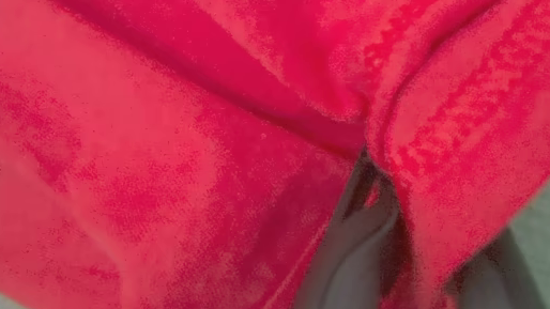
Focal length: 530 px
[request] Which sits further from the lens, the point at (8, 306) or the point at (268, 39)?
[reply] The point at (8, 306)
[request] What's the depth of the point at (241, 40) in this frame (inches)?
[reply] About 4.1 in
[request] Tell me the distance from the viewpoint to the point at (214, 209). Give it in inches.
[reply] About 4.4 in
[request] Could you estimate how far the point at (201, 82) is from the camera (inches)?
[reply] About 4.5 in
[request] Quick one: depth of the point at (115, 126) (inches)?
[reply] About 4.7 in
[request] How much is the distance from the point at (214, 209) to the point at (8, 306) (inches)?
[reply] About 2.7 in
